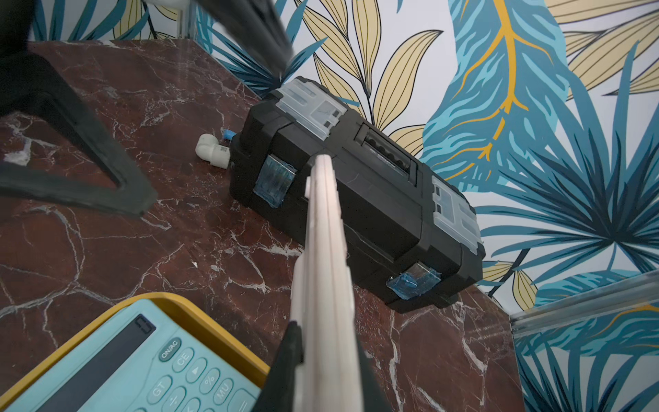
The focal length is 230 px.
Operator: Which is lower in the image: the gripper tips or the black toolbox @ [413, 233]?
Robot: In the image, the gripper tips appear lower than the black toolbox @ [413, 233].
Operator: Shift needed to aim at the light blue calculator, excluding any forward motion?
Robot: It needs 0.147 metres left and 0.104 metres down.
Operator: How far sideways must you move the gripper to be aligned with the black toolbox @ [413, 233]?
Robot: For the black toolbox: 0.120 metres right.
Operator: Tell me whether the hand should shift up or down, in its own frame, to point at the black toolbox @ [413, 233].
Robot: Move down.
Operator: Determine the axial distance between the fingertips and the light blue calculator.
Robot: I'd say 0.047 metres.
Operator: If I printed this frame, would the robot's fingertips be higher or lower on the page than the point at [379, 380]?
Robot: In the frame, the robot's fingertips appear higher than the point at [379, 380].
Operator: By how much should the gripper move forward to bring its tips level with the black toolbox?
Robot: Looks like 0.205 metres.
